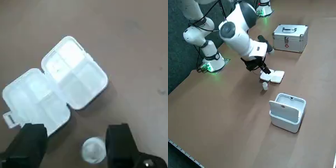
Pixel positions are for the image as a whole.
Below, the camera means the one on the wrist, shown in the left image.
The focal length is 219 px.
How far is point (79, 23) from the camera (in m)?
0.392
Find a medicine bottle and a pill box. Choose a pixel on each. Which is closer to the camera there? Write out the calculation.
Medicine bottle: at (92, 149), depth ≈ 30.0 cm
Pill box: at (56, 84), depth ≈ 35.6 cm
Depths: 30.0 < 35.6
Closer to the camera: medicine bottle
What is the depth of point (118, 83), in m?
0.350
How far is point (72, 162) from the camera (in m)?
0.332
